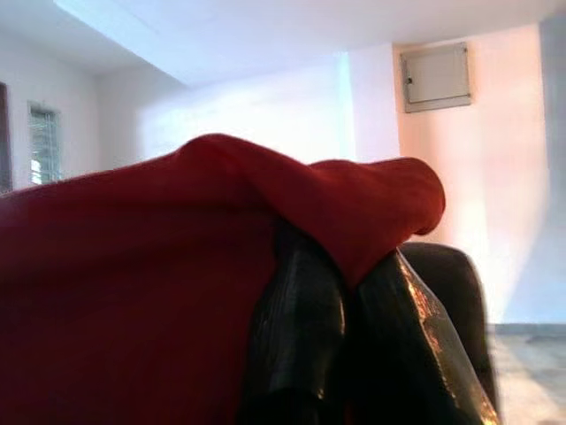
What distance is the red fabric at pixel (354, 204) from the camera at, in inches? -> 2.7 inches
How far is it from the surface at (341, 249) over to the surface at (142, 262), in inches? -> 2.4 inches
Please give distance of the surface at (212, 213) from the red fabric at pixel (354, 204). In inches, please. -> 1.7 inches
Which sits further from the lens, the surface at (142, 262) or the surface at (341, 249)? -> the surface at (142, 262)
